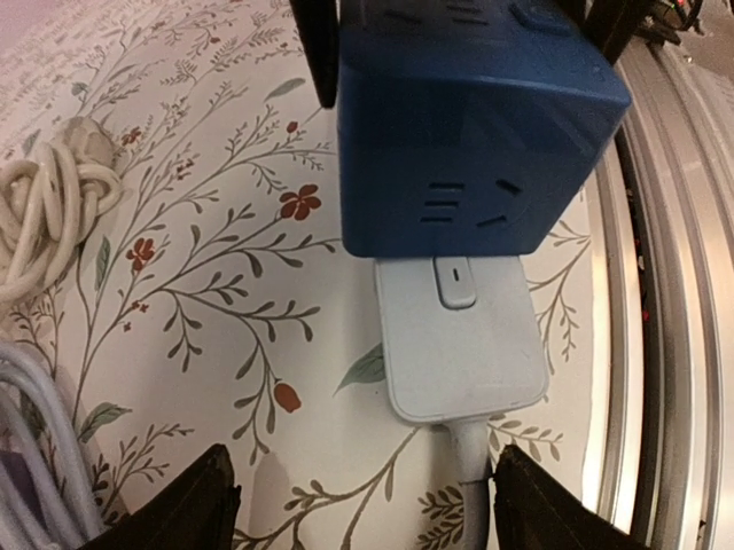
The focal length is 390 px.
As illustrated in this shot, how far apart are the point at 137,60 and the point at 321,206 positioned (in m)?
0.22

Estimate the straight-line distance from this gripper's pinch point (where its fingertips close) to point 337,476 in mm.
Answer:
21

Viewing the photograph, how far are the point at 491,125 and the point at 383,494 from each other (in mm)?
104

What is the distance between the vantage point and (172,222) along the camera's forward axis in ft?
0.52

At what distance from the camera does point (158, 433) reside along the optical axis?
4.55 inches

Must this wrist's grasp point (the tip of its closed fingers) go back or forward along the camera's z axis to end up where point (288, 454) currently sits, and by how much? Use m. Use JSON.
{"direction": "forward", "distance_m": 0.019}

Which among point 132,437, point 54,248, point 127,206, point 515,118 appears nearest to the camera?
point 515,118

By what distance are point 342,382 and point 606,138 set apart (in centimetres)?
10.2

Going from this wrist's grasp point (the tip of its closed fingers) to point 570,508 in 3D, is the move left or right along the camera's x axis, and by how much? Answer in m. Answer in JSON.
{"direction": "right", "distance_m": 0.041}

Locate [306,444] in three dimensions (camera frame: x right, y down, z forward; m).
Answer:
(-0.018, 0.055, 0.113)

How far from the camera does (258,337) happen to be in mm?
131

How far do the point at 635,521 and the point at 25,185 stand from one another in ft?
0.92

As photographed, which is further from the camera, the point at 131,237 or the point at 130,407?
the point at 131,237

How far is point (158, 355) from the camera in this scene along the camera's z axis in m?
0.13

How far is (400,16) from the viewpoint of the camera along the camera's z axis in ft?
0.21

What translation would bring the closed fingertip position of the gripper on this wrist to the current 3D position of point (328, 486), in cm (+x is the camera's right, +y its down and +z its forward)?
(-1.1, 1.4, 1.4)

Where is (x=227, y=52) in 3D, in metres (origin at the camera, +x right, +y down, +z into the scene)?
(-0.091, -0.145, 0.224)

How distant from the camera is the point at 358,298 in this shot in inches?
5.35

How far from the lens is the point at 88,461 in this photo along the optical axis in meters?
0.11

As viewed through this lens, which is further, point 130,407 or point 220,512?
point 130,407

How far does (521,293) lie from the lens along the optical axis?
0.10 metres

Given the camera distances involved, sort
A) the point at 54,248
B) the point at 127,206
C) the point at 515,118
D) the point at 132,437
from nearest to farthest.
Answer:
1. the point at 515,118
2. the point at 132,437
3. the point at 54,248
4. the point at 127,206

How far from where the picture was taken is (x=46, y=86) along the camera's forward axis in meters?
0.25

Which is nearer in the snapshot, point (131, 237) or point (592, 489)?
point (592, 489)

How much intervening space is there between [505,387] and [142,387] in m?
0.12

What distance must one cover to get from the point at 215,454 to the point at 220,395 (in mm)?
39

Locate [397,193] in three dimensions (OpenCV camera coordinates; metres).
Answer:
(0.007, -0.016, 0.083)
